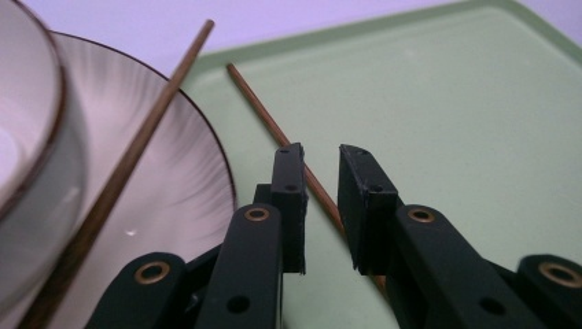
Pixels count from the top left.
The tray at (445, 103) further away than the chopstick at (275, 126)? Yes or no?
Yes
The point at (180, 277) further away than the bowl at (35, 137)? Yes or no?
No
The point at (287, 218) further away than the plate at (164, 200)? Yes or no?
No
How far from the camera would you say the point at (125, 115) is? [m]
0.136 m
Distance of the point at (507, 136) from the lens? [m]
0.211 m
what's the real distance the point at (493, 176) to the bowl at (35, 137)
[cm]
23.7 cm
